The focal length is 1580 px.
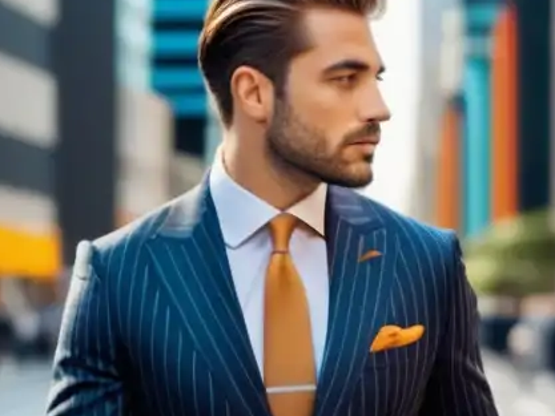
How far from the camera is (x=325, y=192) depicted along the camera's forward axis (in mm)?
2447

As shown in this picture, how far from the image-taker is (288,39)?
2.29 metres

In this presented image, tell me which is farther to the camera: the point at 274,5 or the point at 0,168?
the point at 0,168

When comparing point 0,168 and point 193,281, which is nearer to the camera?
point 193,281

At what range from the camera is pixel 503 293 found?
68.8m

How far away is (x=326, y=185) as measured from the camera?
2.47 meters

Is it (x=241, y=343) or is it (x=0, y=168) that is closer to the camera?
(x=241, y=343)

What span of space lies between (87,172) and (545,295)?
22.4 metres

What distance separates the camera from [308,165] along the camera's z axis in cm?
229

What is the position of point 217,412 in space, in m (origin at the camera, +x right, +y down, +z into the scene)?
(-0.08, 0.29, 2.22)

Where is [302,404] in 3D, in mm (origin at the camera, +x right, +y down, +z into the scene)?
(36, 282, 2250)

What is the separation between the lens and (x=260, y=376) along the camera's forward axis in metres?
2.22

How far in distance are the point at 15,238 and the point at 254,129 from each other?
176ft

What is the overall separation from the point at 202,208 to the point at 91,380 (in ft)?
1.07

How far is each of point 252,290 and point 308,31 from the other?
1.27 ft

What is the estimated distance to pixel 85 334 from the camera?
7.49ft

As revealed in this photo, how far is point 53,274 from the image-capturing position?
60836 mm

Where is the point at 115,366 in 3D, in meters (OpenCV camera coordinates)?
(-0.23, 0.23, 2.27)

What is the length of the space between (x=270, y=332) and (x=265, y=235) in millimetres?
174

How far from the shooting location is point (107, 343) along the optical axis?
2.27m

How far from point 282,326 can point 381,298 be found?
150mm
